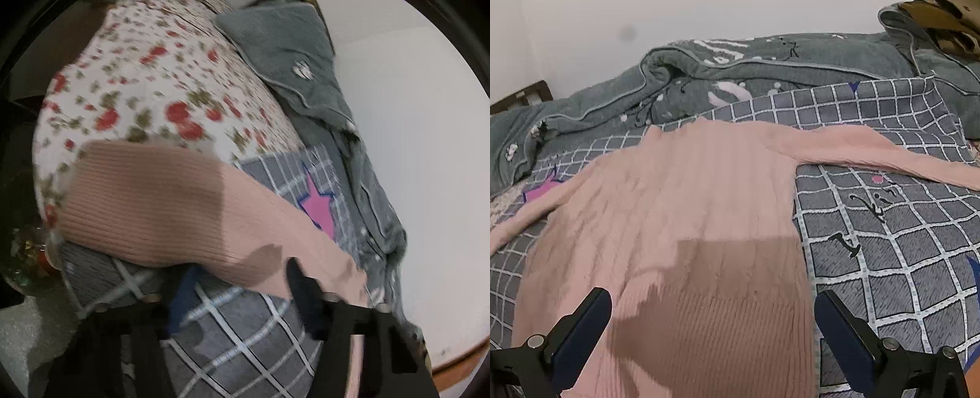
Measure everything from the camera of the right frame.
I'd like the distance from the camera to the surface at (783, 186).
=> approximately 272 mm
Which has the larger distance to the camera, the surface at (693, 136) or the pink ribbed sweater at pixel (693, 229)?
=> the surface at (693, 136)
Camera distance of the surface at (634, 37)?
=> approximately 780 mm
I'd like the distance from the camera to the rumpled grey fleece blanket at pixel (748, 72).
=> approximately 486 mm
